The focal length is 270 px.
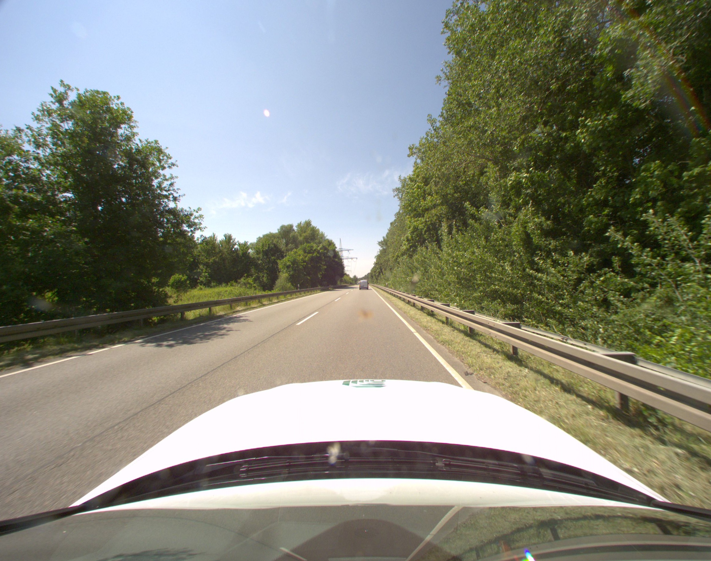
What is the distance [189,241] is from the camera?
12295mm

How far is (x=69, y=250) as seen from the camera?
9.19 meters

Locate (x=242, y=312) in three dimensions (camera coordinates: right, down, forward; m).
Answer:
(-6.44, 1.80, 14.47)

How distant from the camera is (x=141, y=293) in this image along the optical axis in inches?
454

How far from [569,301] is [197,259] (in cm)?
1506

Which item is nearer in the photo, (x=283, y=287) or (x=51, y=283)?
(x=51, y=283)

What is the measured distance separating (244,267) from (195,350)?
54.6m

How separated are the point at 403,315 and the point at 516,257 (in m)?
4.85

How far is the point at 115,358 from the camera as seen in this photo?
5.57 m

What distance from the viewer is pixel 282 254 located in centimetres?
5940

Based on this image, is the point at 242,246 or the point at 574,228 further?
the point at 242,246

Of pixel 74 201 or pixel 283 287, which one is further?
pixel 283 287

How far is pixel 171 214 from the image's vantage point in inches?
446

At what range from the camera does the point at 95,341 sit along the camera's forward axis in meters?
7.43

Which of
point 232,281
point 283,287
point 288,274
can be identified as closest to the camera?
point 283,287

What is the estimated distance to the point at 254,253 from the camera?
5898cm

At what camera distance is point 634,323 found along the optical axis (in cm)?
480

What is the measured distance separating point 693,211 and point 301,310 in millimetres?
14070

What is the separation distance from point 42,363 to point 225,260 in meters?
55.7

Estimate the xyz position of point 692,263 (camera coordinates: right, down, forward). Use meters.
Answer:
(5.94, -0.27, 4.77)

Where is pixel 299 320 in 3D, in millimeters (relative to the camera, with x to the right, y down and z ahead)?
(-2418, 1656, 10601)

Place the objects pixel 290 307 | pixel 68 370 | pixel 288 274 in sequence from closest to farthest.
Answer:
pixel 68 370
pixel 290 307
pixel 288 274

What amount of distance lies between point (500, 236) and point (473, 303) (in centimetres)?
298
